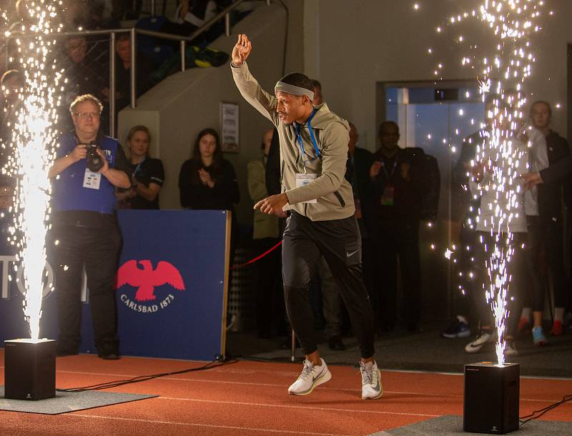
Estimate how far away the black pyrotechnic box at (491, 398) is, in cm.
513.7
